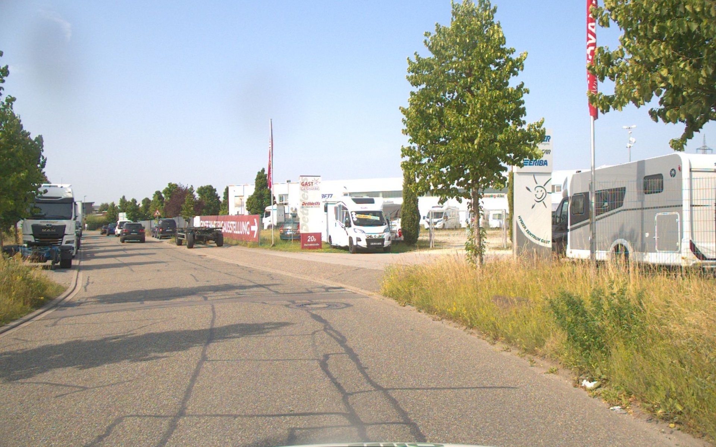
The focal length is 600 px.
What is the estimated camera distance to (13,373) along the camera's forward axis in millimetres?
6766

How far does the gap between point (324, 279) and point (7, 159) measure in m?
8.66

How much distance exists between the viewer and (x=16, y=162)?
1196cm

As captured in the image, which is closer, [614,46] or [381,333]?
[614,46]

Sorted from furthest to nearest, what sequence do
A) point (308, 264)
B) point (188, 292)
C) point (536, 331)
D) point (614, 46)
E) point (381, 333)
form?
point (308, 264) → point (188, 292) → point (381, 333) → point (536, 331) → point (614, 46)

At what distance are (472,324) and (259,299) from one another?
5596 millimetres

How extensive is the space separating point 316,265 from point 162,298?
9.37 metres

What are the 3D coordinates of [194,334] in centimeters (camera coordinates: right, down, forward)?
(-245, 159, 873)

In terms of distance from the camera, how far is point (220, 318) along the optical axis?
10.2 meters

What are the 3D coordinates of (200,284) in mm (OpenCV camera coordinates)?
(-4554, 1712, 16816)

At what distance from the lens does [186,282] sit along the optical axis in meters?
17.5

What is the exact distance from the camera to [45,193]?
13215 millimetres

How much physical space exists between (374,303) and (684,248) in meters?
7.00

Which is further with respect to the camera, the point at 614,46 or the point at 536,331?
the point at 536,331

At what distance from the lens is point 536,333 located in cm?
707

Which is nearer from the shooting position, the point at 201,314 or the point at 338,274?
the point at 201,314

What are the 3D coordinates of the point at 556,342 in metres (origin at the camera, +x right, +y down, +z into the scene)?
(2.20, 1.33, 6.86)

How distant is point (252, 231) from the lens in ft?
133

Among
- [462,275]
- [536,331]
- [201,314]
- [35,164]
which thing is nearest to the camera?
[536,331]

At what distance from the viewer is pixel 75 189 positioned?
3250 cm

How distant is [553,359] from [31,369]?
19.5ft

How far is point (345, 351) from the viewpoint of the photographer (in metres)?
7.48

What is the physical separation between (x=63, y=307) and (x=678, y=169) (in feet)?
45.3
